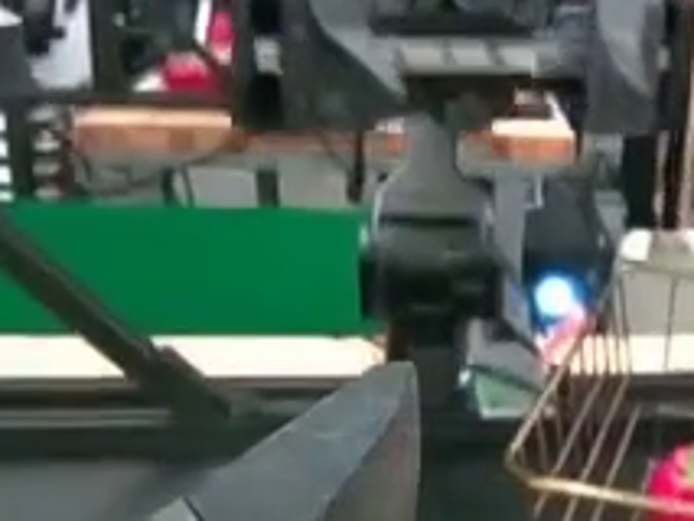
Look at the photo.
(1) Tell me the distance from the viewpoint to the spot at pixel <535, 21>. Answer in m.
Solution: 0.437 meters
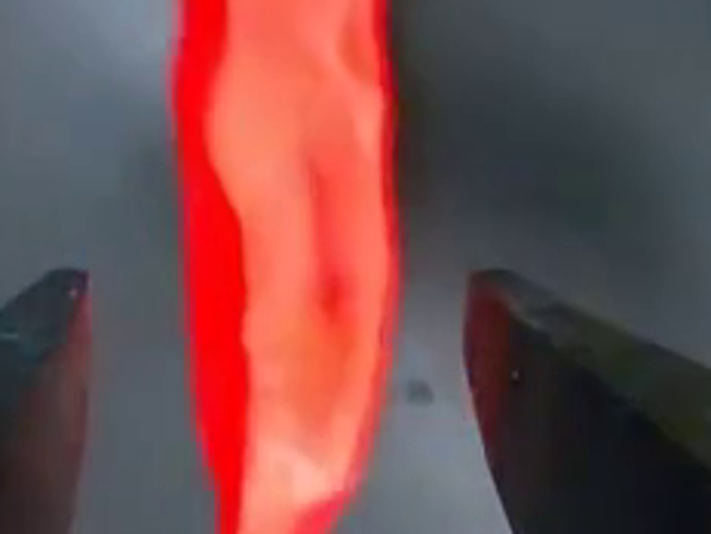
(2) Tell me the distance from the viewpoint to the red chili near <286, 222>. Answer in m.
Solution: 0.169 meters
